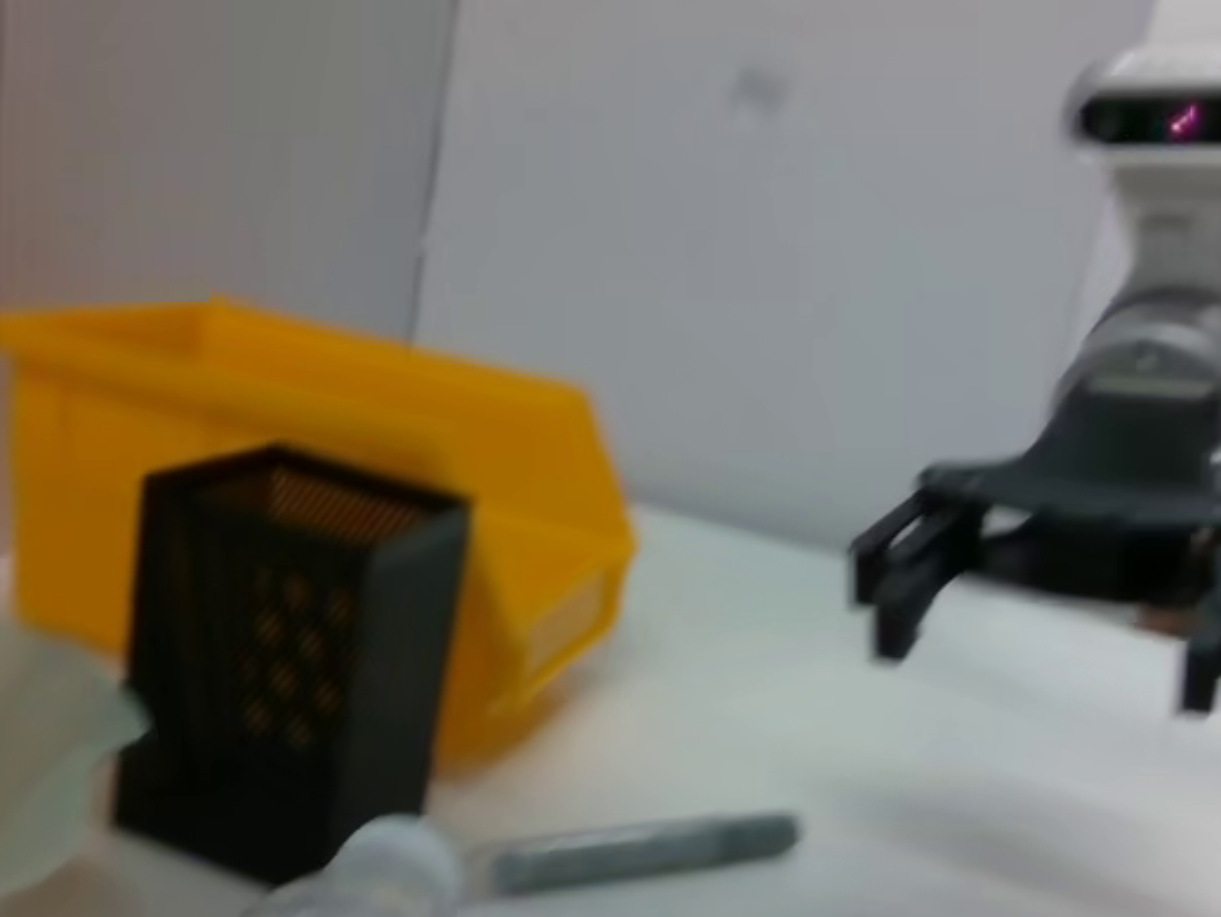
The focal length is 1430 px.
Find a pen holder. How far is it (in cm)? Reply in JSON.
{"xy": [300, 576], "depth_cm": 37.8}
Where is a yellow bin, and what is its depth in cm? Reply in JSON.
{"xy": [137, 390], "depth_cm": 50.8}
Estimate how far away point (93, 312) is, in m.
0.567
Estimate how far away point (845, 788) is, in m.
0.546
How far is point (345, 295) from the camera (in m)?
0.890
